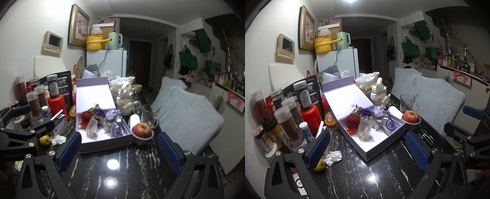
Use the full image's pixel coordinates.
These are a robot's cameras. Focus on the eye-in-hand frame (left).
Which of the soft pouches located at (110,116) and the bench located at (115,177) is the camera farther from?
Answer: soft pouches
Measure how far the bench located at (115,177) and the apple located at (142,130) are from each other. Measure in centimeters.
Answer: 20.0
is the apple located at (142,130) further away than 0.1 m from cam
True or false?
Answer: True.
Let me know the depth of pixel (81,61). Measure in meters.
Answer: 0.840
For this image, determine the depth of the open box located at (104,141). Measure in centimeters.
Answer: 32.9
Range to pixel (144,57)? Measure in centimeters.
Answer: 364.8
